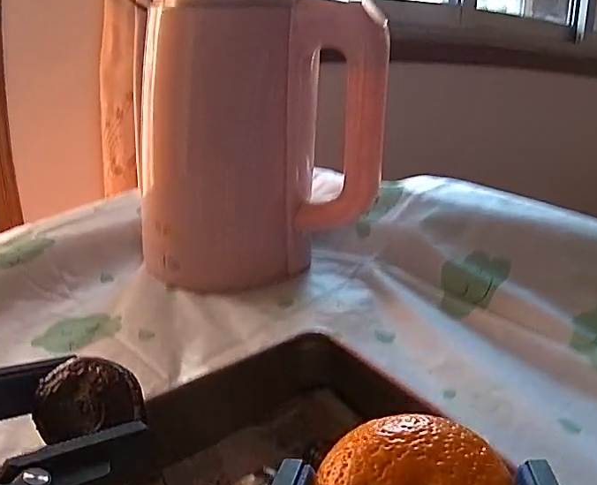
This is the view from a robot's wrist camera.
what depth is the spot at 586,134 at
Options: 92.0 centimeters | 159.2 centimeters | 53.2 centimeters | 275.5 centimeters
159.2 centimeters

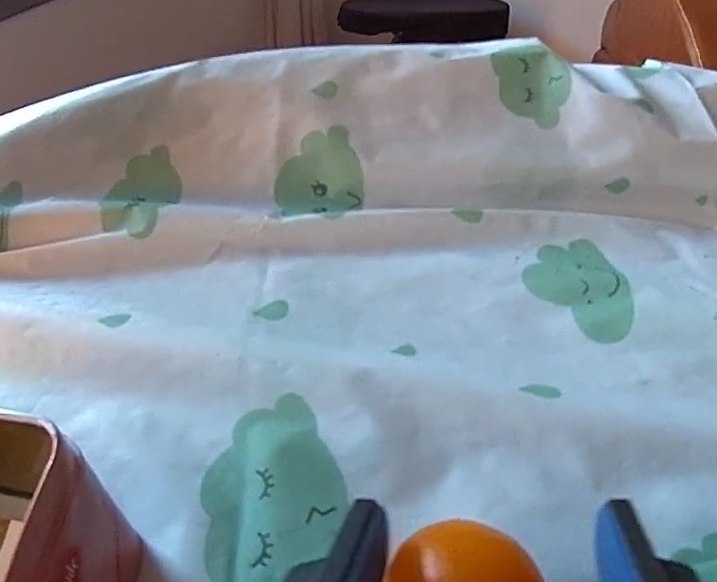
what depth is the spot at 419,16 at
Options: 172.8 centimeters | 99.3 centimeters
172.8 centimeters

